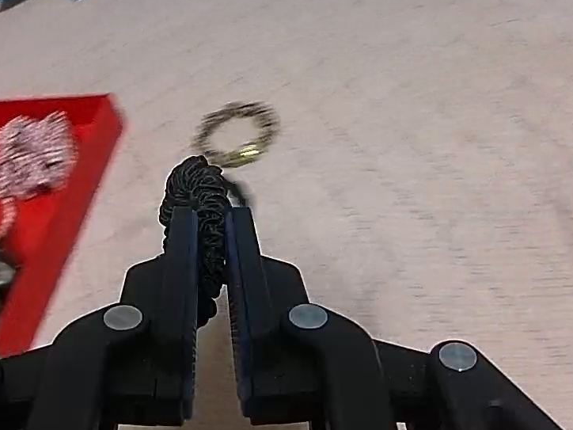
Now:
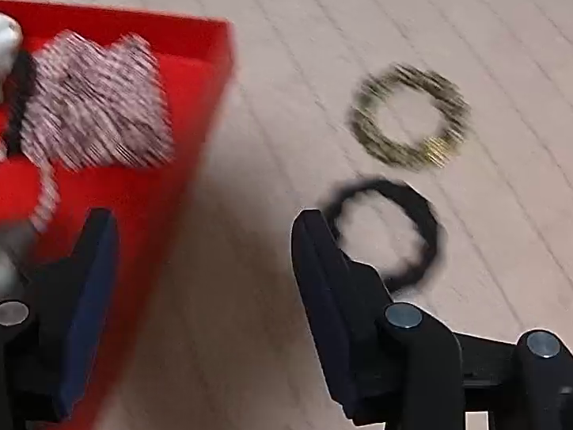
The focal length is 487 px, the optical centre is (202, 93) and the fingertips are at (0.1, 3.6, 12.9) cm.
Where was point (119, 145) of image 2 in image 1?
[44, 178]
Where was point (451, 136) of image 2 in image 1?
[264, 140]
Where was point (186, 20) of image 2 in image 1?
[84, 97]
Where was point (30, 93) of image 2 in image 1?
out of view
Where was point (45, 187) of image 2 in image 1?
[6, 210]
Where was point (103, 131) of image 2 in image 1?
[33, 168]
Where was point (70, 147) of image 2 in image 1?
[18, 184]
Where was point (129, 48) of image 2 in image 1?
[49, 119]
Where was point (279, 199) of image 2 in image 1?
[145, 198]
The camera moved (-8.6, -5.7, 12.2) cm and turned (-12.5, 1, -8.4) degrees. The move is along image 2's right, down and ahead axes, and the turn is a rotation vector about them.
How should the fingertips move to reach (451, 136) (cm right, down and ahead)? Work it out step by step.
Same point in image 1: (264, 140)
Lens distortion: too large to triangulate
Depth ≈ 21.8 cm
Right of the camera ≈ 12.4 cm
Down from the camera ≈ 2.2 cm
Offset = (right, down, depth) - fingertips = (12.4, 2.2, 21.8) - (0.1, 3.6, 12.9) = (12.3, -1.4, 8.9) cm
Between the fingers? no
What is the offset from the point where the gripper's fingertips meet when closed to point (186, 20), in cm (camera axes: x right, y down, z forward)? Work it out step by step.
Same point in image 1: (84, 97)
Lens distortion: small
Corrected for the turn = (84, 97) rotated by (12.5, -1, 8.4) degrees = (80, -29)
Parallax in x = 80 - 186 = -106 px
Pixels from centre = 80 - 202 = -122 px
Depth = (focal length × move right - pixels from centre × move ahead) / parallax = (487 × (-8.6) - (-122) × 12.2) / (-106) = (-4188.2 - (-1488.4)) / (-106) = -2699.8 / (-106) = 25.5 cm
Right of the camera = (x - centre x) × depth / focal length = (186 - 202) × 25.5 / 487 = -0.8 cm
Down from the camera = (y - centre y) × depth / focal length = (20 - 93) × 25.5 / 487 = -3.8 cm
Offset = (right, down, depth) - fingertips = (-0.8, -3.8, 25.5) - (0.1, 3.6, 12.9) = (-0.9, -7.4, 12.6) cm
Between the fingers? no
